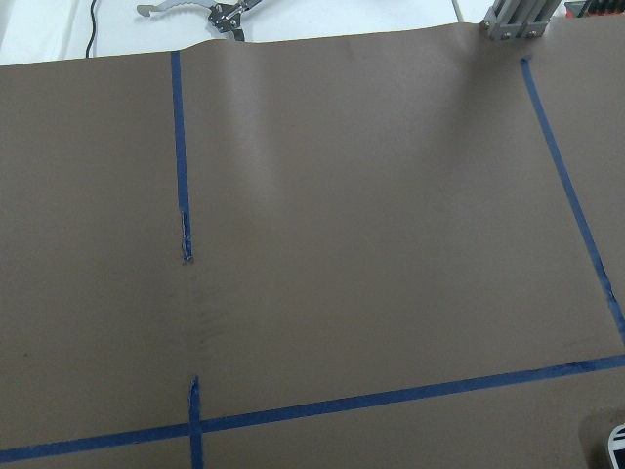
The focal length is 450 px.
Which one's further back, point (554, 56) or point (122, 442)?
Point (554, 56), I'd say.
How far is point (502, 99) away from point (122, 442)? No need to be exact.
Best guess: 51 centimeters.
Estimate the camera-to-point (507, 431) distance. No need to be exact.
Estimated at 39 centimeters.
